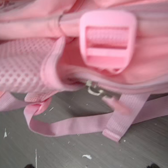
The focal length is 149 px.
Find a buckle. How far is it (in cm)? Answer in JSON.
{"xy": [107, 42], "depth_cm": 9.7}
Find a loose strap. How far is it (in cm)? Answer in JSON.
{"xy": [72, 123], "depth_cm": 26.6}
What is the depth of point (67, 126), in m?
0.27
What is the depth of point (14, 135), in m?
0.32
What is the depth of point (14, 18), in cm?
12.4
